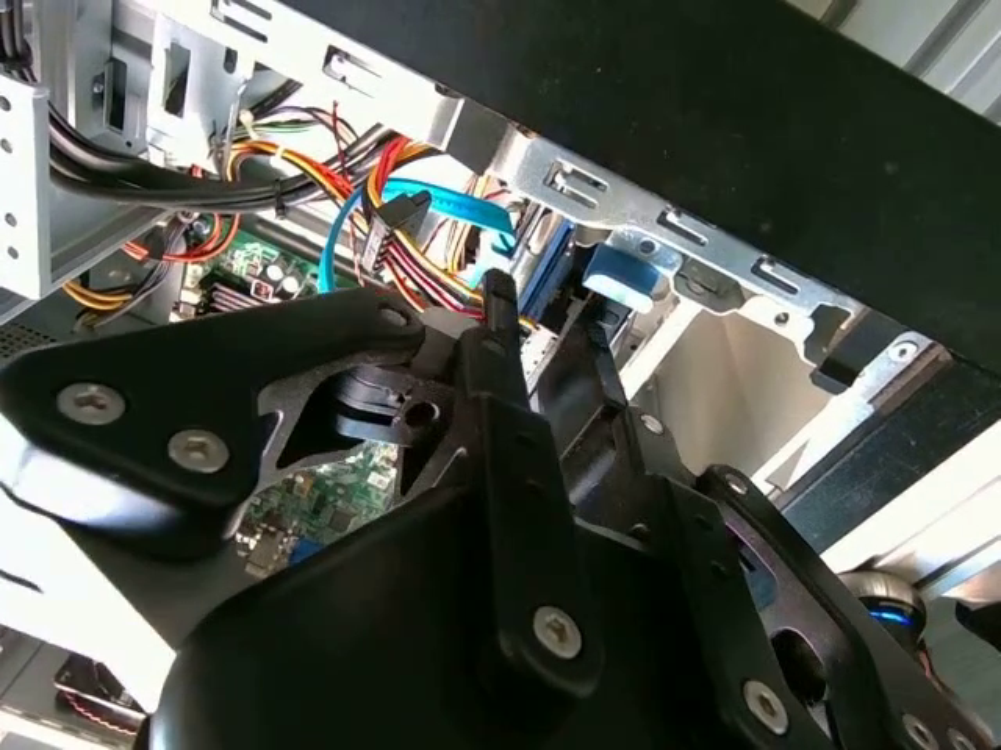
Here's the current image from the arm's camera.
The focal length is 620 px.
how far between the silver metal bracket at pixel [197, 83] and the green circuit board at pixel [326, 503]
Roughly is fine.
It's about 0.28m.
